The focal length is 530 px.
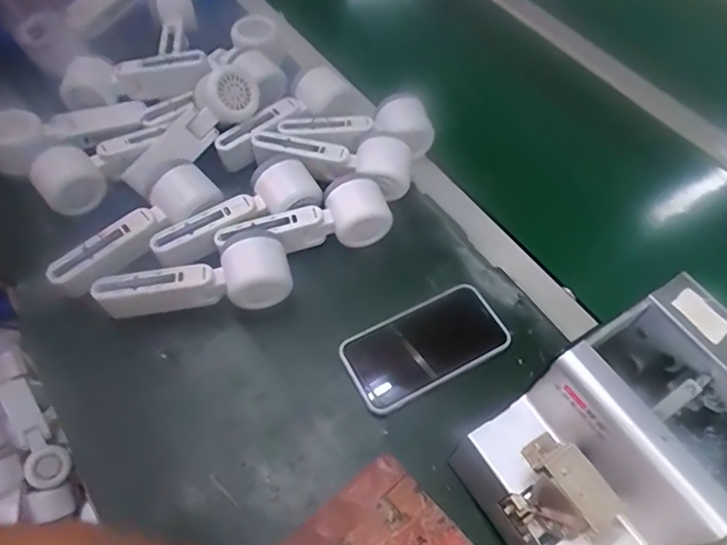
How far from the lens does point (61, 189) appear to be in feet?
1.619

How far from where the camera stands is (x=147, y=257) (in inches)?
19.13

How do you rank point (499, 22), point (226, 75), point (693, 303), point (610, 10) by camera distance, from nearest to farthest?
point (693, 303) < point (226, 75) < point (499, 22) < point (610, 10)

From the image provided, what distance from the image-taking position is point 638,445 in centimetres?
30.6

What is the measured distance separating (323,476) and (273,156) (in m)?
0.292

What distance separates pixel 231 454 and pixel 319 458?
0.239 feet

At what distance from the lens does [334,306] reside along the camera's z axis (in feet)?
1.609

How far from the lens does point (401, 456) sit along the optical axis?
1.409 feet

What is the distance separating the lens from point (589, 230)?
130.9 centimetres

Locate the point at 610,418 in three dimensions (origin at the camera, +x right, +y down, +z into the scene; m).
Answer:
(0.146, 0.087, 0.315)

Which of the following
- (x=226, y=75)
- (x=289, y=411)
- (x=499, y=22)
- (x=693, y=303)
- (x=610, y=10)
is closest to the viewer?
(x=693, y=303)

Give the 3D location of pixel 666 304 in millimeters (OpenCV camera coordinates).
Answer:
(197, 21, 347)

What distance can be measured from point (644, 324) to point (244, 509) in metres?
0.318

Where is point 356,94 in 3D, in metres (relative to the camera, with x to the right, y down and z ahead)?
(-0.008, -0.191, 0.568)

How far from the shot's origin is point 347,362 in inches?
18.16

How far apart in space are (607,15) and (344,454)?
4.421 feet

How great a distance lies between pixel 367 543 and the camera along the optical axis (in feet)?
1.179

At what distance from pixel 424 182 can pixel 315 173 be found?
0.374 feet

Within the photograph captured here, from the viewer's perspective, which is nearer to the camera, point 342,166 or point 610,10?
point 342,166

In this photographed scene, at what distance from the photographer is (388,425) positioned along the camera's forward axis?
0.442 metres

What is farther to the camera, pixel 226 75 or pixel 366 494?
pixel 226 75

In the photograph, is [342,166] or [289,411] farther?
[342,166]

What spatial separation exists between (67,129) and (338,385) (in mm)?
341
